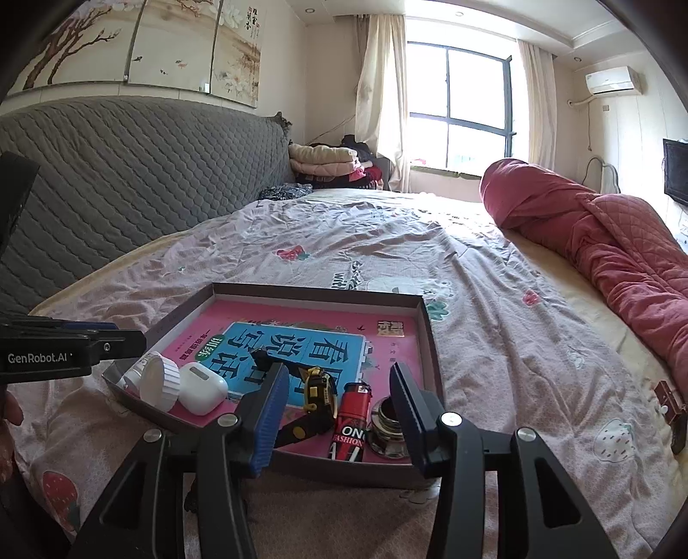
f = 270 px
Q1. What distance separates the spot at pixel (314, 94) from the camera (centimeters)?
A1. 223.9 centimeters

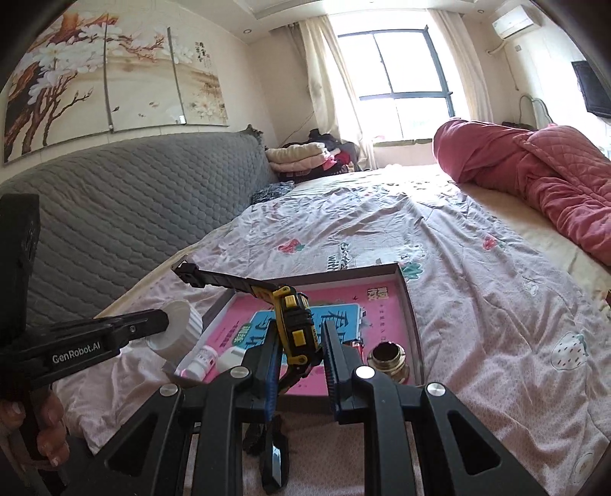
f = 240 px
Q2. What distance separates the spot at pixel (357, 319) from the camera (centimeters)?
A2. 30.1 centimeters

